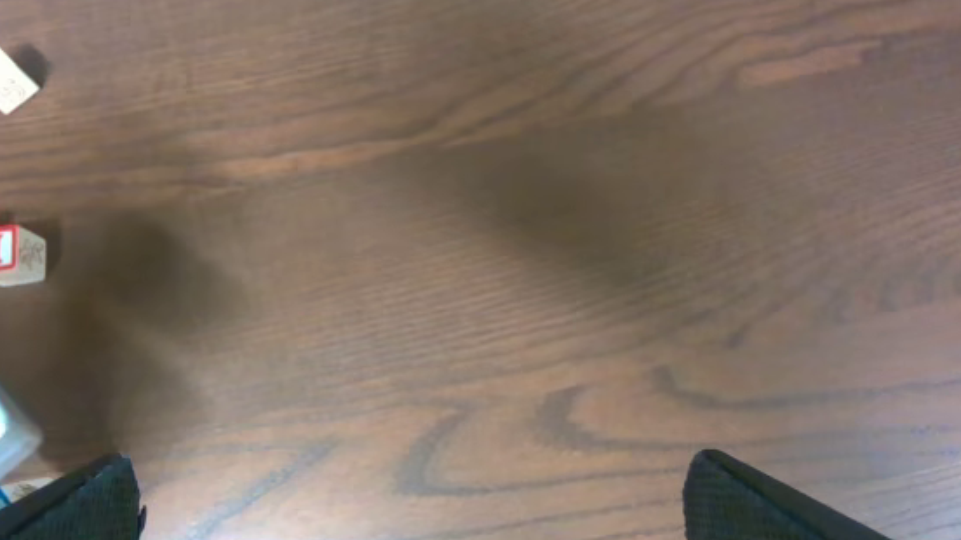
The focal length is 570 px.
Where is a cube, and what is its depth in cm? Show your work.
Location: (9, 248)
Edges: (8, 225), (8, 284)
Size in pixels = 284 − 225 = 59 px
Physical size ≈ 3.8 cm
Depth = focal length × physical size ÷ size in pixels = 570 × 3.8 ÷ 59 = 36.7 cm
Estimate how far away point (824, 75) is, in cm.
41.5
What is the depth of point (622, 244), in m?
0.384
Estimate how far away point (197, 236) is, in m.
0.385
